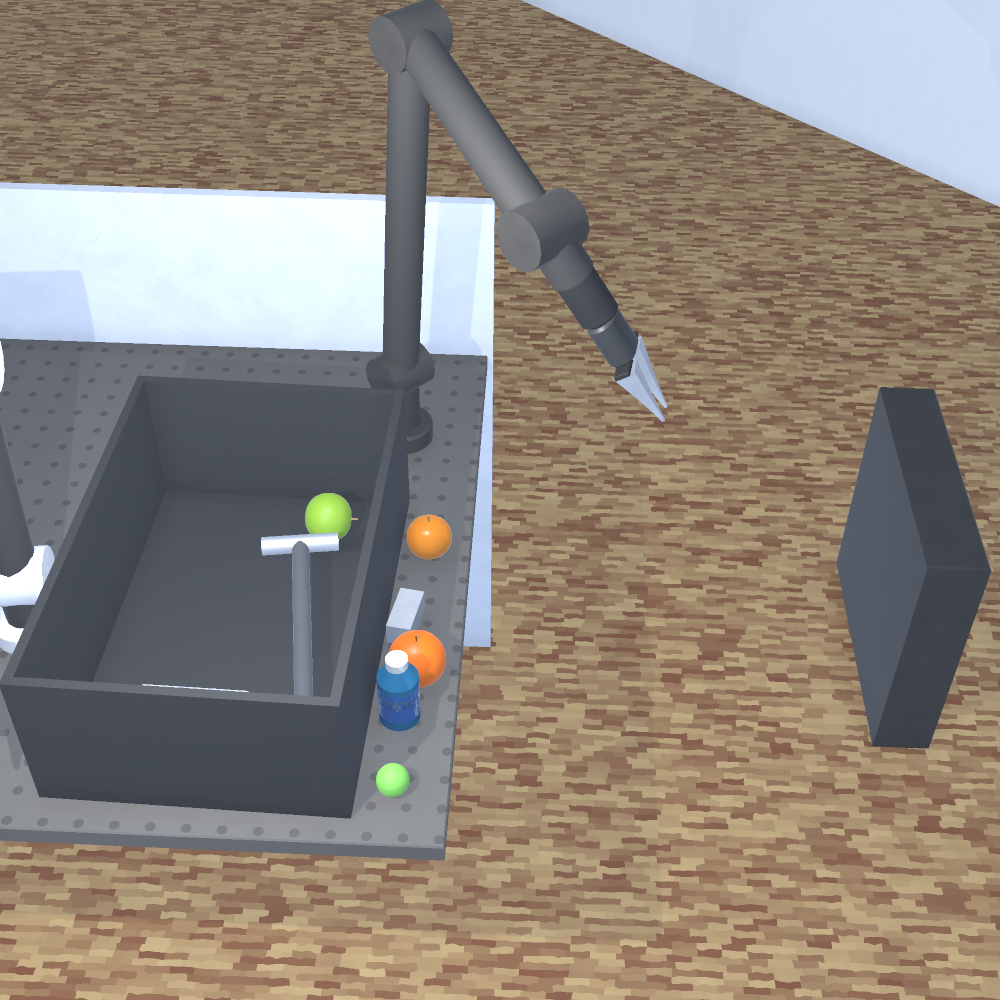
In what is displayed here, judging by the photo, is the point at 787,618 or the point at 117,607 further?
the point at 787,618

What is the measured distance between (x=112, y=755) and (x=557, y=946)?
108.5cm

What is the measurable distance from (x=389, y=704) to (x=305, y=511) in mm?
458

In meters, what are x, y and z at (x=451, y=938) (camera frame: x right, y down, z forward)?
(-0.087, 0.788, 2.461)

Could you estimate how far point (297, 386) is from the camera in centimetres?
202.5

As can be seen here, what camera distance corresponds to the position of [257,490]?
216.1 centimetres

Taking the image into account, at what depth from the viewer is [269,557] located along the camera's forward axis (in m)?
2.07

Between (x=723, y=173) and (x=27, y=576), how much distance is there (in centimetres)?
326.2

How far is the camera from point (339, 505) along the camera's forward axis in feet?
6.73

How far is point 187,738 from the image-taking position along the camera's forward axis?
1.64 m

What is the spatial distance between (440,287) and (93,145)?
2748 millimetres

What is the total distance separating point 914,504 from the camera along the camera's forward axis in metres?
2.57

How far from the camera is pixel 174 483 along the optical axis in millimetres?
2164

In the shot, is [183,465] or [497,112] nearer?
[183,465]

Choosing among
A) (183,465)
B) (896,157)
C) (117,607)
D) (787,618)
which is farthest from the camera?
(896,157)

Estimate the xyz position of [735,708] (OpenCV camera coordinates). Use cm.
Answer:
(49.2, 43.6, 286.1)

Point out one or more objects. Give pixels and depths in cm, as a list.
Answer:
- hammer [301,596]: 189.8 cm
- bottle [398,692]: 177.4 cm

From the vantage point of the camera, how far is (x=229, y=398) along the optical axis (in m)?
2.04
